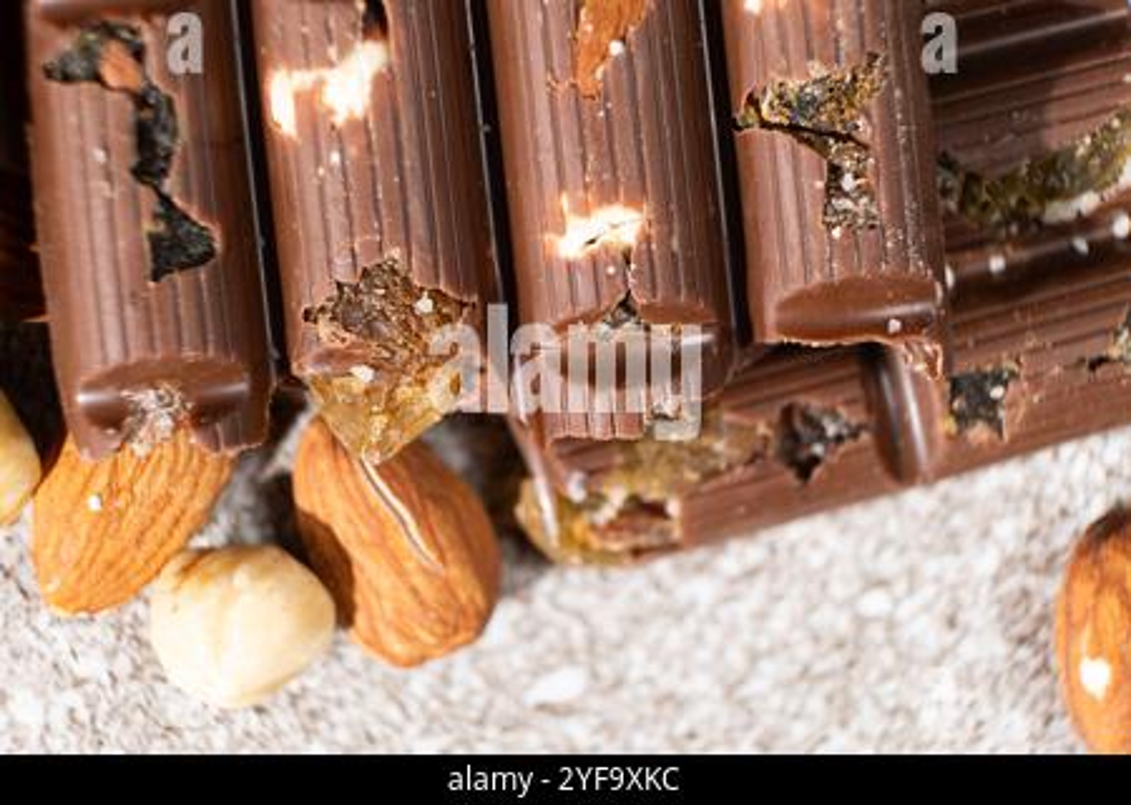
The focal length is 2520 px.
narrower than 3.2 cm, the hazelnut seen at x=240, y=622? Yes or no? Yes.
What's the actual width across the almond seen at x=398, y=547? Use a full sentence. The almond seen at x=398, y=547 is roughly 1.3 cm across.
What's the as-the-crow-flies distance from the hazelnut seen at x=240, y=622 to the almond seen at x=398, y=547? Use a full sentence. The straight-line distance between the hazelnut seen at x=240, y=622 and the almond seen at x=398, y=547 is 1.3 cm.
